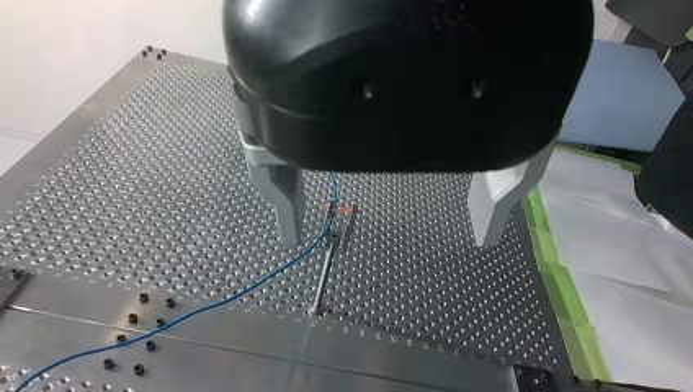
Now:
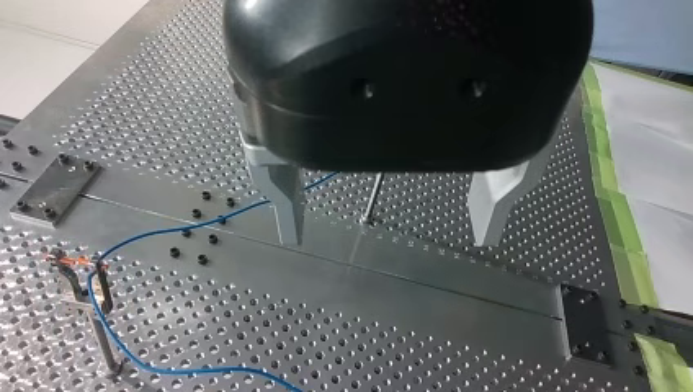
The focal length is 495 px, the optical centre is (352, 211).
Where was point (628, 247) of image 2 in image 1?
[575, 320]
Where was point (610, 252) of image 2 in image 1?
[558, 327]
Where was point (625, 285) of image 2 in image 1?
[576, 360]
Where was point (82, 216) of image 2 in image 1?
[7, 330]
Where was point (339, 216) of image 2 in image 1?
[287, 309]
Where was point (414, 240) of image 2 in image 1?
[365, 329]
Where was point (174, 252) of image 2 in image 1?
[108, 364]
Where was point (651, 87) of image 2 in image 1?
[579, 160]
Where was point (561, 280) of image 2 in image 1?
[514, 360]
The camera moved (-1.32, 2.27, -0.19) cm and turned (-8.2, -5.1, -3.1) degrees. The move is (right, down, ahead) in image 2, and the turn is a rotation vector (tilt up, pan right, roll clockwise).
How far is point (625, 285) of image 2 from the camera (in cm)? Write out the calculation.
Match in image 1: (576, 360)
Lens distortion: small
Corrected for the turn = (576, 360) rotated by (8.2, 5.1, 3.1) degrees = (616, 303)
Disparity in y = 303 - 285 = 18 px
Pixels from centre = 303 - 211 = 92 px
Depth = (focal length × move down - pixels from centre × move ahead) / disparity = (495 × 2.27 - 92 × (-0.19)) / 18 = (1123.65 - (-17.48)) / 18 = 1141.13 / 18 = 63.4 cm
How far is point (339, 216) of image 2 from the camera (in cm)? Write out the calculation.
Match in image 1: (287, 309)
Lens distortion: small
Corrected for the turn = (287, 309) rotated by (8.2, 5.1, 3.1) degrees = (329, 234)
Disparity in y = 234 - 216 = 18 px
Pixels from centre = 234 - 211 = 23 px
Depth = (focal length × move down - pixels from centre × move ahead) / disparity = (495 × 2.27 - 23 × (-0.19)) / 18 = (1123.65 - (-4.37)) / 18 = 1128.02 / 18 = 62.7 cm
